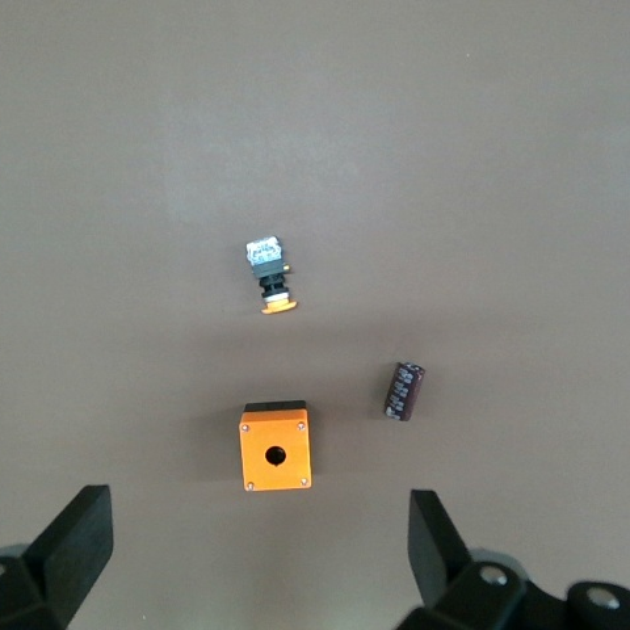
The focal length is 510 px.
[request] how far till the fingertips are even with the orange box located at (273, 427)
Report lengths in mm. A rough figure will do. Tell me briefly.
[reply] 361 millimeters in the pointing direction.
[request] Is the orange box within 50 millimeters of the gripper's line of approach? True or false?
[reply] false
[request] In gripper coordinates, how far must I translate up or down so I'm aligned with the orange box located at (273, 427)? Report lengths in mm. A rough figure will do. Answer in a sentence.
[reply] You'd move 98 millimeters down.
